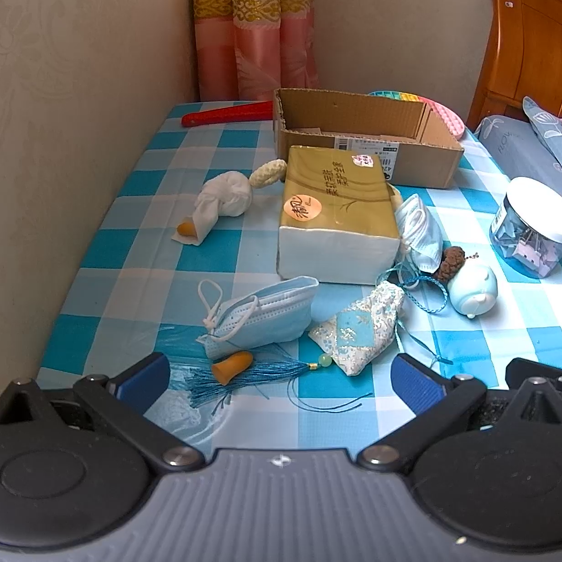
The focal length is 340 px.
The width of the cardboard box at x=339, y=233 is 9.0 cm.
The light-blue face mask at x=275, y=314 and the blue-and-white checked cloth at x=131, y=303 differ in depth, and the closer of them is the light-blue face mask.
